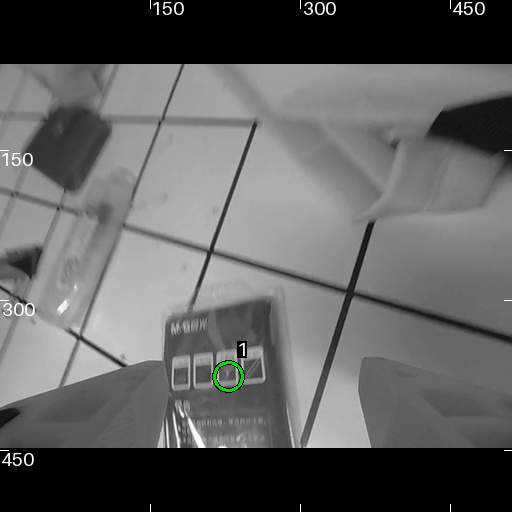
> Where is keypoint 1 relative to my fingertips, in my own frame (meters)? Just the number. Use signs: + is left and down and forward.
0.018, 0.071, 0.067
